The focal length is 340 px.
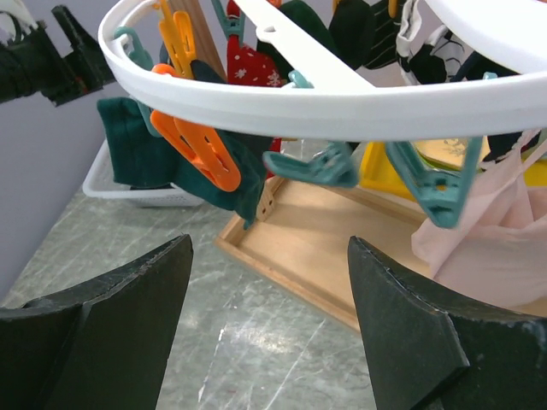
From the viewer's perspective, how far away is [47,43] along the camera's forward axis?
414 millimetres

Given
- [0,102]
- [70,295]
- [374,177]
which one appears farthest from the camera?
[374,177]

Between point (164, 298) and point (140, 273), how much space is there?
2.2 centimetres

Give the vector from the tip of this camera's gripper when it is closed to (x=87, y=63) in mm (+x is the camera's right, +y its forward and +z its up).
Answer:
(-246, 284, 201)

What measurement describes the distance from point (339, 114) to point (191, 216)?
2.145ft

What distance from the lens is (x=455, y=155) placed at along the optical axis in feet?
2.046

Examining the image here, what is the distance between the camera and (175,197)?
0.672 metres

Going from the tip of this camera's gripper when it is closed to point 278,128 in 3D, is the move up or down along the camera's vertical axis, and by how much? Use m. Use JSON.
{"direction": "up", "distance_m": 0.044}

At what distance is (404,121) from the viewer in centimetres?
10.0

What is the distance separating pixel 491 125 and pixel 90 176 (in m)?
0.762

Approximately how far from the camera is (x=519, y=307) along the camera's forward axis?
489mm

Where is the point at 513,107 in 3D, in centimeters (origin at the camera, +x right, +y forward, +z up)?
(6.6, 9.4, 2.7)

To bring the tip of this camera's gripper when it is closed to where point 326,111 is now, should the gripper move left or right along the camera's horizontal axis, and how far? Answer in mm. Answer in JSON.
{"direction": "right", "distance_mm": 20}

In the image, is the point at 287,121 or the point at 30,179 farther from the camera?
the point at 30,179

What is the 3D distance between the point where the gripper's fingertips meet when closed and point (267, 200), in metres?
0.507

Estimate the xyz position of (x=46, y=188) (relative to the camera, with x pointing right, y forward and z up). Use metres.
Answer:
(-0.568, 0.807, 0.036)

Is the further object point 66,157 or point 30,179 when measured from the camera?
point 66,157

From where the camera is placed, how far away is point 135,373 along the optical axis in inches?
3.73

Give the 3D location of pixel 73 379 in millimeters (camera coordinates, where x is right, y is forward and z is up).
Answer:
(-43, 68, -36)

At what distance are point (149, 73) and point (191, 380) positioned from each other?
20.83 inches

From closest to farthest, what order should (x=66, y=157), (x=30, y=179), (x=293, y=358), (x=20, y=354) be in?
(x=20, y=354) → (x=293, y=358) → (x=30, y=179) → (x=66, y=157)

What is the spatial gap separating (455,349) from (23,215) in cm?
93.7

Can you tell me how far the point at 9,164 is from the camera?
728 millimetres

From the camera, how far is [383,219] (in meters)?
0.619

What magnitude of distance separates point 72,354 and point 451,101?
0.112 metres

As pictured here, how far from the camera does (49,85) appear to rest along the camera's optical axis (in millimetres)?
437

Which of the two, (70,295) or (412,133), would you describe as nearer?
(70,295)
